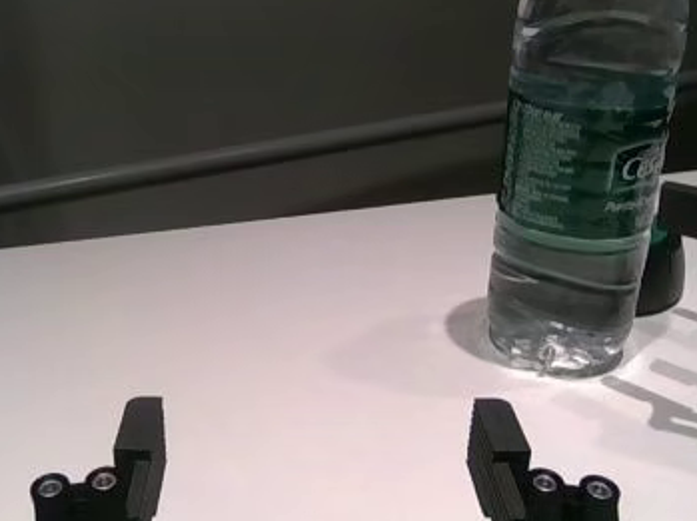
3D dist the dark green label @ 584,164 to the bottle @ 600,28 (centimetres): 5.1
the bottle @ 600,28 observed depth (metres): 0.278
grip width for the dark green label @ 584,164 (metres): 0.057
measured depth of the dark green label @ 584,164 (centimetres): 29.6
